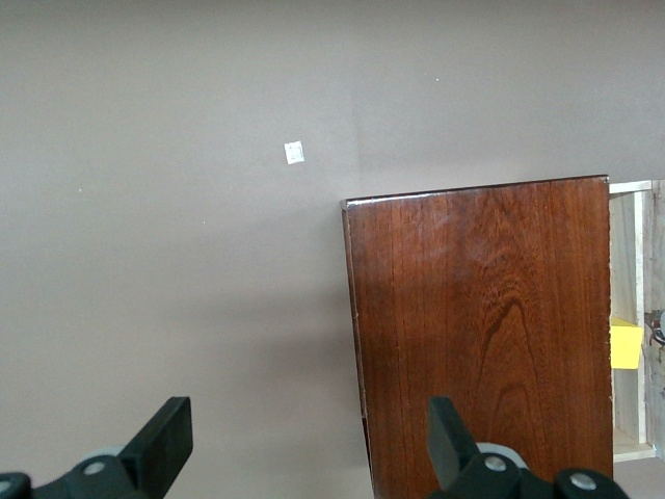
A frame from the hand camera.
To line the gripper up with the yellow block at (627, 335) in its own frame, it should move 33.8cm to the right and 5.4cm down.
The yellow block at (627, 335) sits 44.4cm from the gripper's fingertips.
